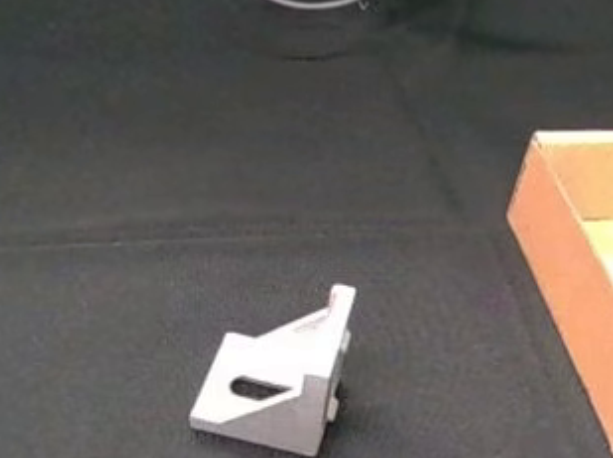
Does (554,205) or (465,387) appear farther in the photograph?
(554,205)

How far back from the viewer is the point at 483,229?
0.314 m

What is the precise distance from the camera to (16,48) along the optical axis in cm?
38.5

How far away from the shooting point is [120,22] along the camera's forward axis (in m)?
0.410

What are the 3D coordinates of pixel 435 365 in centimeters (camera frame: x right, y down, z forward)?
(4.3, 4.6, 25.9)

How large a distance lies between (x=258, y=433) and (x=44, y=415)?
6.7 cm

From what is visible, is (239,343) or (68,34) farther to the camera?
(68,34)

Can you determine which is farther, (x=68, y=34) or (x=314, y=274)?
(x=68, y=34)

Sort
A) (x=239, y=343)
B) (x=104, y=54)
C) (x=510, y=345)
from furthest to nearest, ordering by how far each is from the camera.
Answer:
(x=104, y=54) > (x=510, y=345) > (x=239, y=343)

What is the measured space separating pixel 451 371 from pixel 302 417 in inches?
2.62

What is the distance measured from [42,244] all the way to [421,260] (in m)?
0.141

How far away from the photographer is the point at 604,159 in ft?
0.994

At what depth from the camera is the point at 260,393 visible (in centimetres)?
23.9

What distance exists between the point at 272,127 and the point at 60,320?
13.8 centimetres

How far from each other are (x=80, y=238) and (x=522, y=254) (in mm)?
168

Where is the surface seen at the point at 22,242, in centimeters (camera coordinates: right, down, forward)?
(-10.5, 0.5, 28.6)

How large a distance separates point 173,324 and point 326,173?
103 mm

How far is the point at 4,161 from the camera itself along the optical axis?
12.61 inches

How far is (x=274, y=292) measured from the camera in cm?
27.8

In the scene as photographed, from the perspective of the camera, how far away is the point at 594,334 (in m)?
0.251

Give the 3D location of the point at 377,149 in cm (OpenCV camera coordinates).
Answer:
(3.1, -3.4, 34.7)

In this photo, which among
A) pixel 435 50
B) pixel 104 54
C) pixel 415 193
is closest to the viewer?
pixel 415 193

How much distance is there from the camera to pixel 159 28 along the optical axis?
40.9 cm
